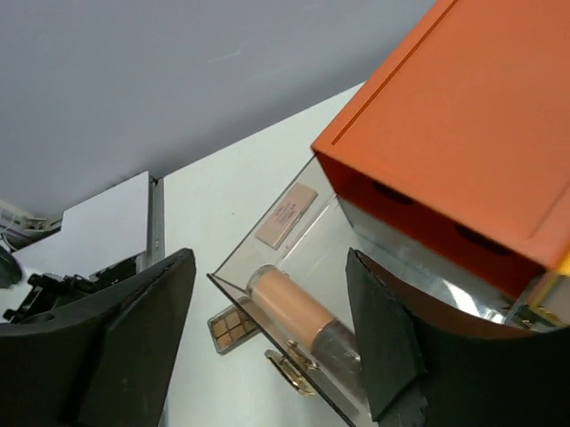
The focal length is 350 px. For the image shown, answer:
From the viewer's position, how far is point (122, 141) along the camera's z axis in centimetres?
63.3

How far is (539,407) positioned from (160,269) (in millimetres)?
104

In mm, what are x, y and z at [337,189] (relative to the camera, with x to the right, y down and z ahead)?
(45, -26, 301)

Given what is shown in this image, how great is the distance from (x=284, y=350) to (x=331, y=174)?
0.138m

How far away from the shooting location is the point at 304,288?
0.463 m

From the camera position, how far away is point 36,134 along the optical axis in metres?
0.585

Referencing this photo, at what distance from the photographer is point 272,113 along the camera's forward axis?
0.654 meters

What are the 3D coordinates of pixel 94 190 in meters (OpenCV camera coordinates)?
(-0.392, -0.058, 0.714)

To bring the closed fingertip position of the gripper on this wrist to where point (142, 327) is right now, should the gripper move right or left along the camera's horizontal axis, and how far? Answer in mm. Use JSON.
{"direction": "left", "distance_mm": 32}

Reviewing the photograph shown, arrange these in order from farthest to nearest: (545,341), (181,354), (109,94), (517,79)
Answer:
(109,94), (181,354), (517,79), (545,341)

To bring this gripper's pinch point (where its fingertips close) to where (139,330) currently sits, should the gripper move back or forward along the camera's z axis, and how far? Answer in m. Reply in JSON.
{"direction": "back", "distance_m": 0.058}

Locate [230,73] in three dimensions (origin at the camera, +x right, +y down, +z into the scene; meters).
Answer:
(-0.091, -0.240, 0.573)

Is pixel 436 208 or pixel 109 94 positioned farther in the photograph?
pixel 109 94

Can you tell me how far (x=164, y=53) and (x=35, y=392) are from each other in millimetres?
562

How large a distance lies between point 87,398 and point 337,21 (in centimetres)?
59.6

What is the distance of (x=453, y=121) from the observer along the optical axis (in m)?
0.222

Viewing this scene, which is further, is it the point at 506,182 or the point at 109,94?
the point at 109,94

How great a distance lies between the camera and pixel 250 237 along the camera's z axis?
1.757 ft

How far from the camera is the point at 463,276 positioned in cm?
25.3

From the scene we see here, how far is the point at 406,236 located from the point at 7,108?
0.621 m

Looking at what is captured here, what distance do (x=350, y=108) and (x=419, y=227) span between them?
103 millimetres

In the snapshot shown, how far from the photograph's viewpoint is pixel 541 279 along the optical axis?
17.7cm

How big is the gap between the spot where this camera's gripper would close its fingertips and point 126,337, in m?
0.073

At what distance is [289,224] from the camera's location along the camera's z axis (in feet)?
1.684

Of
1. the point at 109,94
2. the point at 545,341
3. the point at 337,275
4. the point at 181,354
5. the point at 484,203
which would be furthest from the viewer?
the point at 109,94

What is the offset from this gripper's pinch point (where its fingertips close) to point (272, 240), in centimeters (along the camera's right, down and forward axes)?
(-1.2, 1.5, 36.1)

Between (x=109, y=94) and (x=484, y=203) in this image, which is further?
(x=109, y=94)
